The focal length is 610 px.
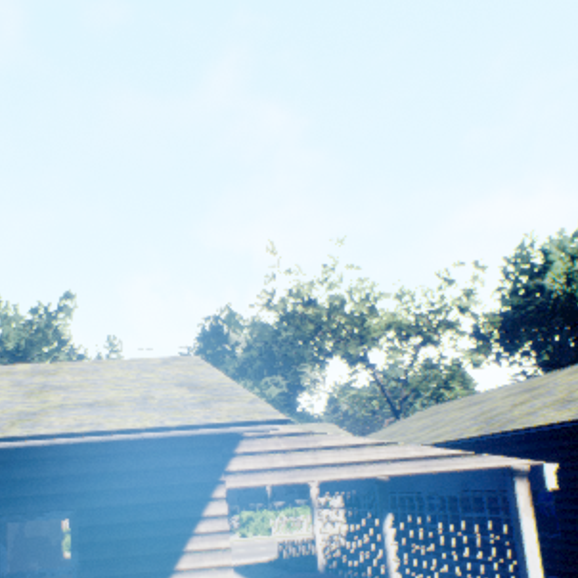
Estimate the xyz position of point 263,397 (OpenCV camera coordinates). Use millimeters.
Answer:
(-3365, 13850, 75050)

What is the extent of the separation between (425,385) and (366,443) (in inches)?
1653

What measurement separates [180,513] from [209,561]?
77 cm

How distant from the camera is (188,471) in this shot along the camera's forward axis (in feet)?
26.7

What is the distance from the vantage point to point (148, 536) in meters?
7.70

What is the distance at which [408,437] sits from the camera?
2077 cm

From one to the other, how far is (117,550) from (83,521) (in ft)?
2.00

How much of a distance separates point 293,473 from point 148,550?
2.33m

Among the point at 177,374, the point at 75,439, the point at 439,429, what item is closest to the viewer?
the point at 75,439

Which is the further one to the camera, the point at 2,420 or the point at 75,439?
the point at 2,420

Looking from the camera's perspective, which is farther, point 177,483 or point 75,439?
point 177,483

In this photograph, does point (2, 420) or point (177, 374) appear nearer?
point (2, 420)

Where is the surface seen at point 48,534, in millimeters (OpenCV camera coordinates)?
(-6888, 7106, 15852)

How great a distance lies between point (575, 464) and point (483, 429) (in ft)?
7.15

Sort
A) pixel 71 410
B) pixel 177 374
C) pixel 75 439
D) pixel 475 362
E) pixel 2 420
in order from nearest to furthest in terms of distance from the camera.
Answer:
pixel 75 439
pixel 2 420
pixel 71 410
pixel 177 374
pixel 475 362

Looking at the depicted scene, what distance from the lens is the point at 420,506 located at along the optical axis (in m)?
20.2

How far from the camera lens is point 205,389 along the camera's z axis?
9.54m

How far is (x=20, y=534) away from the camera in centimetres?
1563

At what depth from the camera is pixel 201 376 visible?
11.0 metres

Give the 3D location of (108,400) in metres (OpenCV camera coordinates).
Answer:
(-2.66, 1.67, 8.58)

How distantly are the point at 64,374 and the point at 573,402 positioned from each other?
10912 mm

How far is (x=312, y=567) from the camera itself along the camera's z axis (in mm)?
24628

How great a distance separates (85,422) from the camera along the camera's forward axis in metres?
7.20
